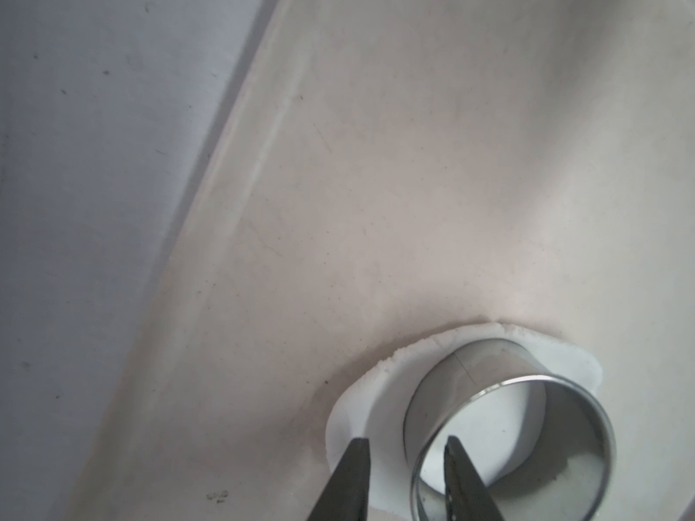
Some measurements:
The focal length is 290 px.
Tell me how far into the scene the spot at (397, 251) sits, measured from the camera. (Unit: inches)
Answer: It's about 4.1 inches away.
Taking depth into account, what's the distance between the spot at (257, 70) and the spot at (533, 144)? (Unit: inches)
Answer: roughly 3.8 inches
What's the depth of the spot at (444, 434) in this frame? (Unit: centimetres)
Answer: 11.3 centimetres, roughly.
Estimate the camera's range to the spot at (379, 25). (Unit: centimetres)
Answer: The spot at (379, 25) sits about 9.5 centimetres away.
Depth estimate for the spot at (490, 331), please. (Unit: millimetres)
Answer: The depth is 103 millimetres.
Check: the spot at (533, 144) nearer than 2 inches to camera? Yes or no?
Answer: No
